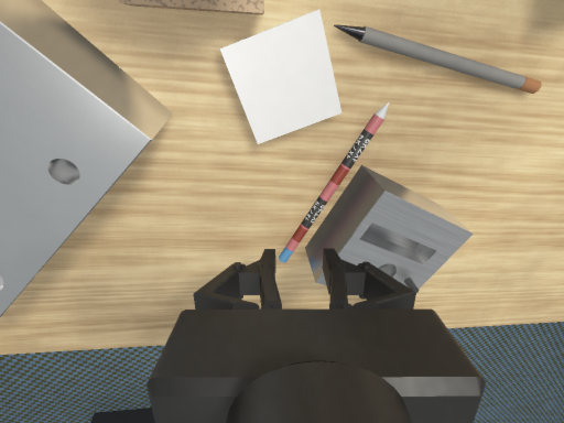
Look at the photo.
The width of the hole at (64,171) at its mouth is 1.2 cm.
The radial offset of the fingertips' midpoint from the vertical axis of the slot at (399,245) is 6.5 cm.
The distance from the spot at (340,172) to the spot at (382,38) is 7.6 cm.
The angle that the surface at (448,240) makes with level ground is 0 deg.
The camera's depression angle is 58 deg.
